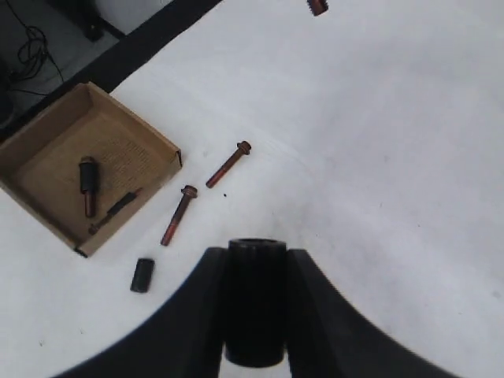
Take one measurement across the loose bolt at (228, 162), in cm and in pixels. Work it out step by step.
Physical size ≈ 7.3 cm
Edges: (206, 185), (248, 143)
Size in the image = √((248 - 206)² + (185 - 143)²) = 59 px
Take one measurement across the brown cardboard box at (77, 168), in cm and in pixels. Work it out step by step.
Physical size ≈ 15.3 cm
Edges: (31, 214), (134, 114)
Size in the image = √((134 - 31)² + (214 - 114)²) = 144 px
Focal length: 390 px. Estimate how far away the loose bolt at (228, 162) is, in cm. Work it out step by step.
Depth = focal length × physical size / size in the image = 390 × 7.3 / 59 = 48.3 cm
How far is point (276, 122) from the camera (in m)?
0.508
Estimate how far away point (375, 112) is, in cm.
51.8
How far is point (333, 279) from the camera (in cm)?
42.3
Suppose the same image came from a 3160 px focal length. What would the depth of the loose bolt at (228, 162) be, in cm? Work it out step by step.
Depth = focal length × physical size / size in the image = 3160 × 7.3 / 59 = 391.0 cm
